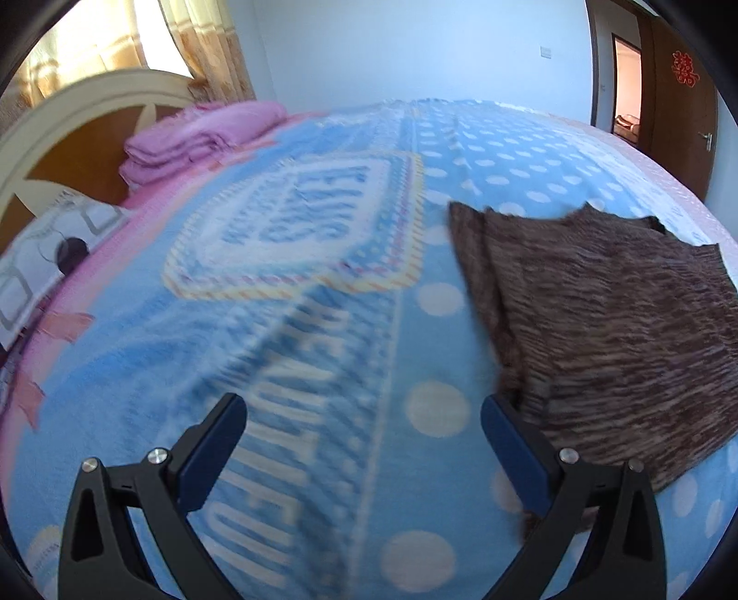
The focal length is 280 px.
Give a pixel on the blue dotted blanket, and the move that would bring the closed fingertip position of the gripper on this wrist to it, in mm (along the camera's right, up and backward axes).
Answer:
(286, 369), offset (-40, 5, -18)

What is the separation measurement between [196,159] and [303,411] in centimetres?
80.3

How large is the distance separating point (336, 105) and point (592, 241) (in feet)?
6.706

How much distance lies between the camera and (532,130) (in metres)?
0.474

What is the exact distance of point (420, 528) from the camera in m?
0.088

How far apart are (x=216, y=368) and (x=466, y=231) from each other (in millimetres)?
204

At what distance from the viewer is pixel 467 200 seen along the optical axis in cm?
25.4

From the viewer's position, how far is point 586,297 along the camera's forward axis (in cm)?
14.4

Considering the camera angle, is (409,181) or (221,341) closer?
(221,341)

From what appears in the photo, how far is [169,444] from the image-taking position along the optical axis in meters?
0.121

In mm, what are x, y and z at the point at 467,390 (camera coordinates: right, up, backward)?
(52, -37, -127)

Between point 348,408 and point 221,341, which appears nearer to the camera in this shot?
point 348,408

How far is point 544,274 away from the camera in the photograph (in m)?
0.161

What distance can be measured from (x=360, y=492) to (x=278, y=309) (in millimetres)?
125

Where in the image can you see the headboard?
(69, 120)

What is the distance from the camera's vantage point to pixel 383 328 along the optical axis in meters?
0.159

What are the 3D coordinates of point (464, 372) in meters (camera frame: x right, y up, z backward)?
(0.052, -0.029, -0.134)

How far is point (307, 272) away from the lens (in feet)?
0.671

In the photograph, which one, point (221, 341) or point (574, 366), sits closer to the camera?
point (574, 366)
